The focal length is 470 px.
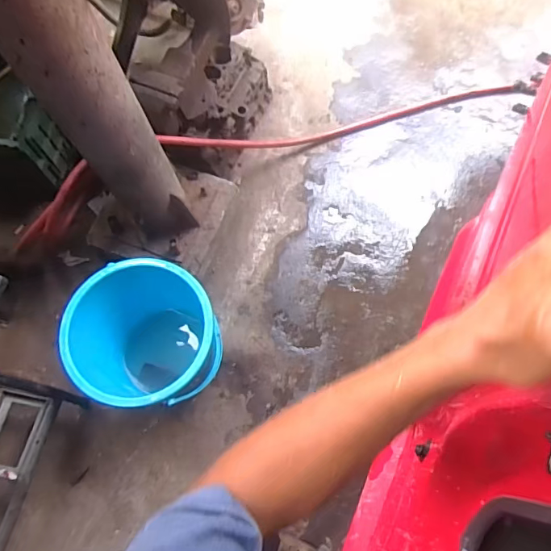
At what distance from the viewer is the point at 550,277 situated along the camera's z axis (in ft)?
0.78

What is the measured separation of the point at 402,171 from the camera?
1.50 metres

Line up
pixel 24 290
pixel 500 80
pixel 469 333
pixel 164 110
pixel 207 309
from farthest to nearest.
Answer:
pixel 500 80 → pixel 24 290 → pixel 164 110 → pixel 207 309 → pixel 469 333

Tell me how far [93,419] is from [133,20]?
121.5cm

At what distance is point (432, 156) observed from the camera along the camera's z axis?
4.953ft

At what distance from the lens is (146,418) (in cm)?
126.4

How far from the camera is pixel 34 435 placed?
1.13 m

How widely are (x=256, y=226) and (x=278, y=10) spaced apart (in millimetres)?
847

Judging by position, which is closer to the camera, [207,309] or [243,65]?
[207,309]

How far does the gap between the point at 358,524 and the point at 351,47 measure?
1538 mm

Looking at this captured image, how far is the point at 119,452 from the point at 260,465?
1.10 metres

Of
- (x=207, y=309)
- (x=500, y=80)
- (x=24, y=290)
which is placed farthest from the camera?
(x=500, y=80)

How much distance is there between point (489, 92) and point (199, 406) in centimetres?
138.5

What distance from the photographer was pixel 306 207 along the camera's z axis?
149.4cm

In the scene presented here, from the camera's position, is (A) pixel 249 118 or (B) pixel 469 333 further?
(A) pixel 249 118

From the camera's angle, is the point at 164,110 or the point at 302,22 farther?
the point at 302,22

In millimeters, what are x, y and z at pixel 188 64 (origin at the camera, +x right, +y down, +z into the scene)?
(-226, -552, 1289)

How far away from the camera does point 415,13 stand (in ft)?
5.57

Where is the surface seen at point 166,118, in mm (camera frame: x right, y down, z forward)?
(-291, -422, 1315)

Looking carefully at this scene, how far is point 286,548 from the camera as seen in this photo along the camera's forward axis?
108.7 cm

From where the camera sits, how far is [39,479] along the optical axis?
1.20 meters

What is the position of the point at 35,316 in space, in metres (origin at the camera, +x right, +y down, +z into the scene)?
(-0.723, 0.129, 1.466)

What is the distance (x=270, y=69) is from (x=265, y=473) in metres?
1.61
